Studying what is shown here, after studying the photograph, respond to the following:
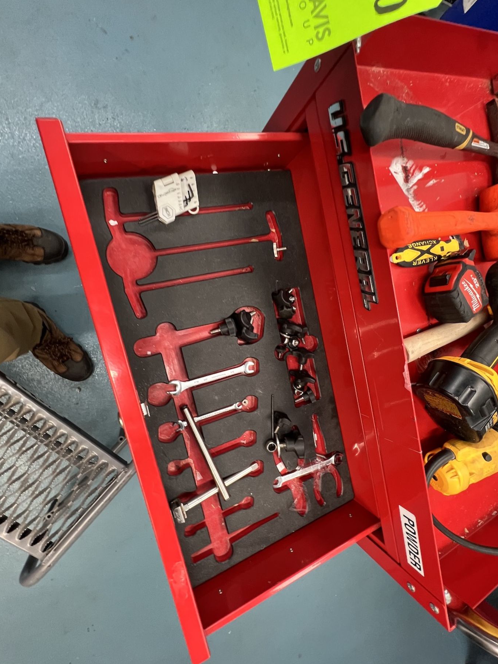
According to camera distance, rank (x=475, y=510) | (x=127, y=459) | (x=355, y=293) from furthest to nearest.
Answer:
(x=127, y=459) > (x=475, y=510) > (x=355, y=293)

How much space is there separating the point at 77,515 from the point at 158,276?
0.65 metres

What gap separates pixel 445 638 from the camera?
4.56 feet

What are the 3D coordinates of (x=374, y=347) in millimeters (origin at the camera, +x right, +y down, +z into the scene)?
(207, 26, 610)

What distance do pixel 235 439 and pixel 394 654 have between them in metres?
1.26

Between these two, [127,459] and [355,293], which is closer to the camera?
[355,293]

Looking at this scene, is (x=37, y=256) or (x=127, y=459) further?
(x=127, y=459)

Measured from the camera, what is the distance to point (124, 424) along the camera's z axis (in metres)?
0.50

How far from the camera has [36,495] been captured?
2.41 feet

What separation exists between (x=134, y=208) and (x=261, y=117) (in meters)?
0.74

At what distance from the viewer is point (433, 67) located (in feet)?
2.02

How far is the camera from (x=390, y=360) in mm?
581

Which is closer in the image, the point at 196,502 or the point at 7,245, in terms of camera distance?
the point at 196,502

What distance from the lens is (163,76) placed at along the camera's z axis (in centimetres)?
107

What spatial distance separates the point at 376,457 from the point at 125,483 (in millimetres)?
580

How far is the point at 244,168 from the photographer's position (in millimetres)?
712

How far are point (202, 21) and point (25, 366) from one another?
1.13 m

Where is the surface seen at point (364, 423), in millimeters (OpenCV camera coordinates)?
(219, 174, 701)

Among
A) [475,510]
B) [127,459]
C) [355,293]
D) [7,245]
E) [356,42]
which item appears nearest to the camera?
[356,42]

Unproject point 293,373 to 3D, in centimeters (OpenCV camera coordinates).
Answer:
(9, 9, 77)

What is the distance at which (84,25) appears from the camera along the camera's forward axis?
1007 mm

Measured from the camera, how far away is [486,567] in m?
0.67

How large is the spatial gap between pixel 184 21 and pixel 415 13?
100cm
